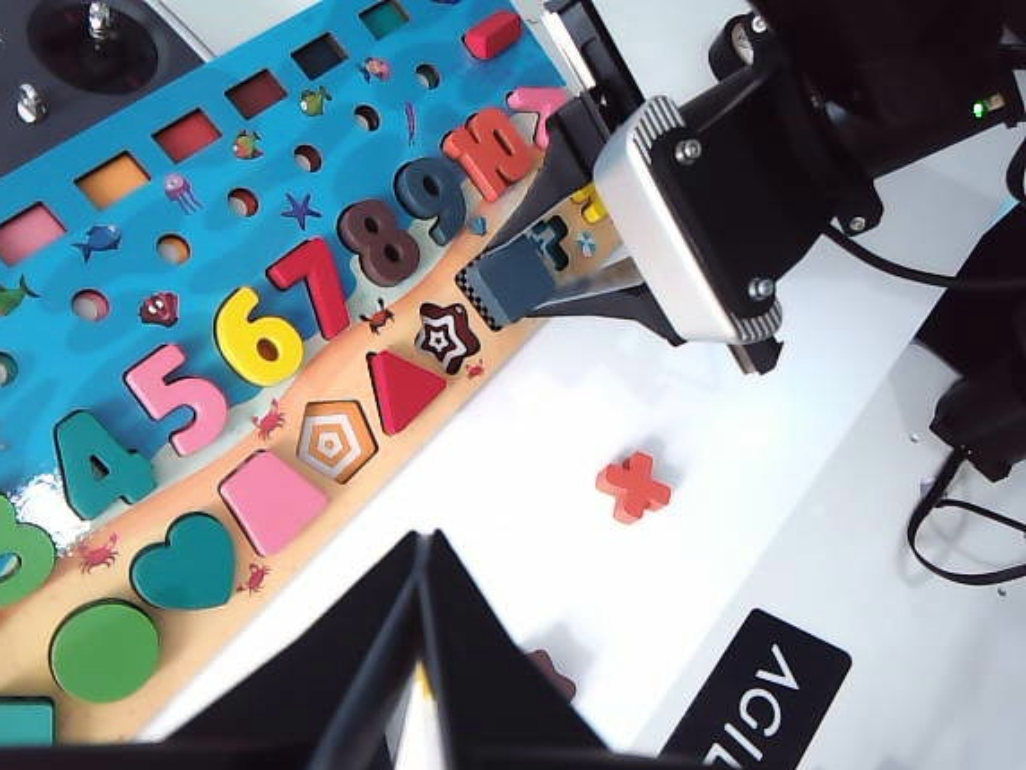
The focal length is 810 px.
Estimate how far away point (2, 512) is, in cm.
27.7
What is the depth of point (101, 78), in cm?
33.9
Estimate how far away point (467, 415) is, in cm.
37.7
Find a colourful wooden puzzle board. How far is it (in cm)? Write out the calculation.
Location: (76, 359)
Edges: (61, 147), (299, 567)
Size in the image = √((299 - 61)² + (567 - 147)²) = 483 px
Actual size ≈ 18.4 cm
Distance = focal length × actual size / size in the image = 810 × 18.4 / 483 = 30.9 cm
